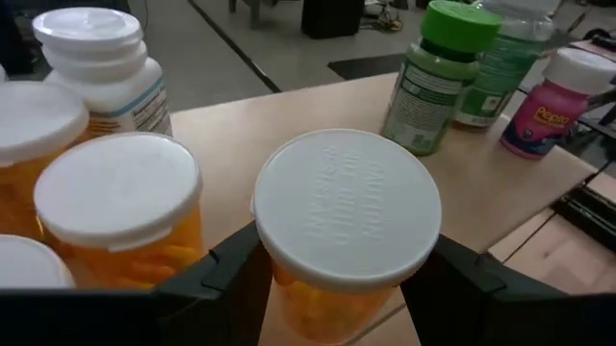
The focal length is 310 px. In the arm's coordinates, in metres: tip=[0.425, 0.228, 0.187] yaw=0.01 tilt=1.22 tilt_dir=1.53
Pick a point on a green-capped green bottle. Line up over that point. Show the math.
Green-capped green bottle: pixel (433, 76)
Where the gripper would land: (338, 229)
Error right in the image ≈ 0.065 m
Error up in the image ≈ 0.117 m
Image right, in the arm's axes = (cos(yaw), sin(yaw)) = (cos(0.01), sin(0.01)) = (1.000, 0.010)
Image up, in the arm's axes = (-sin(yaw), cos(yaw)) = (-0.010, 1.000)
Move = error right * image right + error up * image up = 0.065 * (1.000, 0.010) + 0.117 * (-0.010, 1.000) = (0.064, 0.118) m
New position = tip + move = (0.425, 0.228) + (0.064, 0.118) = (0.489, 0.346) m
Distance to move = sqrt(0.064^2 + 0.118^2) = 0.134 m
Lined up before the move (within 0.02 m)? 0.134 >= 0.02, so no
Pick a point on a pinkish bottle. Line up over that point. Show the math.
Pinkish bottle: pixel (553, 101)
Where the gripper would land: (338, 229)
Error right in the image ≈ 0.167 m
Error up in the image ≈ 0.135 m
Image right, in the arm's axes = (cos(yaw), sin(yaw)) = (cos(0.01), sin(0.01)) = (1.000, 0.010)
Image up, in the arm's axes = (-sin(yaw), cos(yaw)) = (-0.010, 1.000)
Move = error right * image right + error up * image up = 0.167 * (1.000, 0.010) + 0.135 * (-0.010, 1.000) = (0.166, 0.137) m
New position = tip + move = (0.425, 0.228) + (0.166, 0.137) = (0.591, 0.365) m
Distance to move = sqrt(0.166^2 + 0.137^2) = 0.215 m
Lined up before the move (within 0.02 m)? 0.215 >= 0.02, so no
